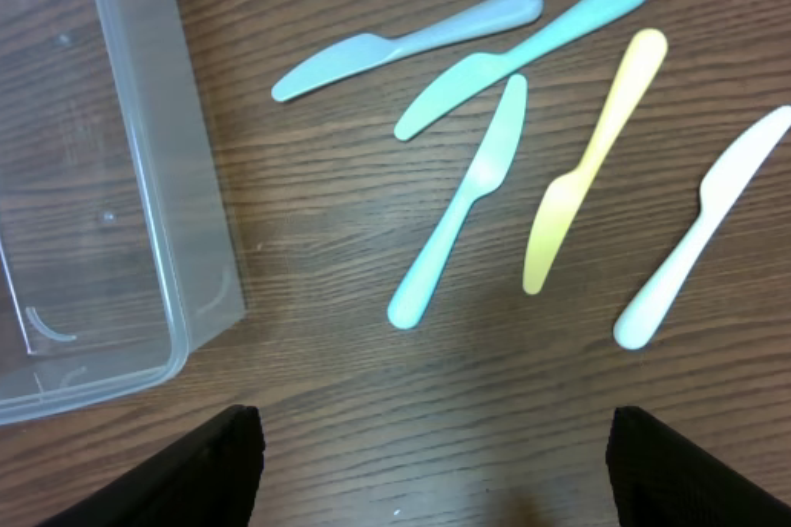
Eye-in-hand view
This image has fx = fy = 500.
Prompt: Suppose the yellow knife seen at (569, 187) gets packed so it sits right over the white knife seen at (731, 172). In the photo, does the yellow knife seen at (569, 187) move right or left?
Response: right

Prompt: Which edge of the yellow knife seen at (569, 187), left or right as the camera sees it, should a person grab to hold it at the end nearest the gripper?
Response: left

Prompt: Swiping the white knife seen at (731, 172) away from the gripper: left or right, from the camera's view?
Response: right

